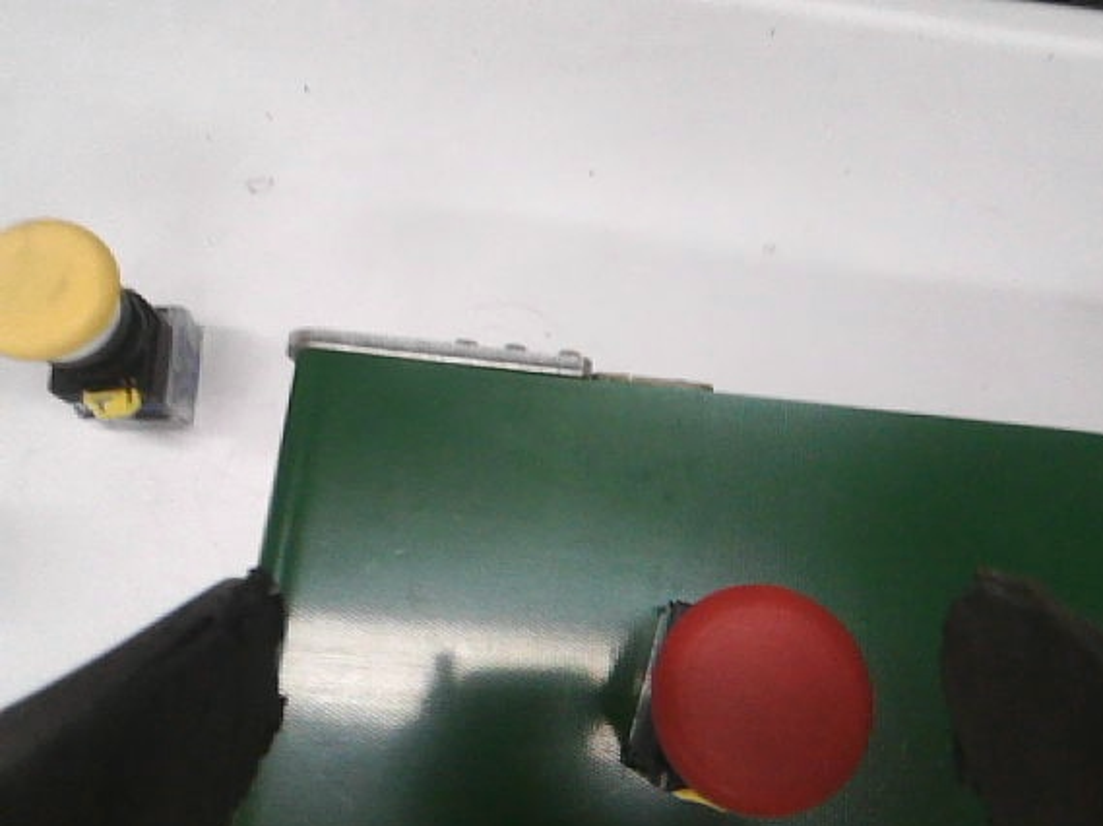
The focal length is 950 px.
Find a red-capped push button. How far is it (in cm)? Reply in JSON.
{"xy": [760, 683], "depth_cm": 15.5}
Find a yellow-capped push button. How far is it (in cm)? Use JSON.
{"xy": [59, 272], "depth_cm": 24.2}
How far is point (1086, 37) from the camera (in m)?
0.375
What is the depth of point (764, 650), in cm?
15.7
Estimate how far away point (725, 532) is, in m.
0.243
